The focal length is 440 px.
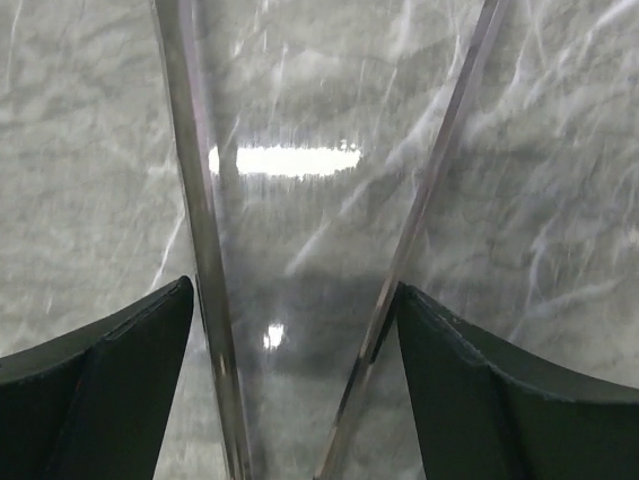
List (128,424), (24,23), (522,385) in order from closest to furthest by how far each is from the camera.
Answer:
(522,385)
(128,424)
(24,23)

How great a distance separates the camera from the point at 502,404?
0.227 feet

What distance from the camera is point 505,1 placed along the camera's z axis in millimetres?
140

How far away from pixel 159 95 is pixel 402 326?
117 millimetres

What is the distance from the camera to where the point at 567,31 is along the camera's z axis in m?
0.138

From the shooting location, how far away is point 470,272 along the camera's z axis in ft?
0.495

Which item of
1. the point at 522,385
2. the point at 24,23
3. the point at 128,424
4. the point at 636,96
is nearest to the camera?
the point at 522,385

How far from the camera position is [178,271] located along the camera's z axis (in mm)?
164

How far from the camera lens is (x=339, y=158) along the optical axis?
5.97 inches

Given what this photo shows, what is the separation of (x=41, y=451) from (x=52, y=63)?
14.6 centimetres

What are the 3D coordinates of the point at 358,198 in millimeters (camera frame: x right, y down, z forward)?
(13, -14, 153)

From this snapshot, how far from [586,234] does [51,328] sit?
200 mm

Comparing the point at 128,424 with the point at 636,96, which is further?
the point at 636,96

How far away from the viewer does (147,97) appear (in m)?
0.157

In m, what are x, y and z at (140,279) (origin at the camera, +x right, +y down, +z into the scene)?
(-0.068, 0.015, 0.166)

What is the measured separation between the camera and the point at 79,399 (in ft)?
0.258

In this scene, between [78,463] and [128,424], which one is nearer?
[78,463]

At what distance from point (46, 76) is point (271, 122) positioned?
0.088m

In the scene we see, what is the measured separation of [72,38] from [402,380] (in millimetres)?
172

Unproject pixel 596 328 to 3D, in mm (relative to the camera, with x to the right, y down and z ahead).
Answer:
(93, 29, 148)

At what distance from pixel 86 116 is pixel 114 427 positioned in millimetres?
118

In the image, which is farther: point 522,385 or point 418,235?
point 418,235

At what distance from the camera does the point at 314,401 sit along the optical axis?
0.163 metres
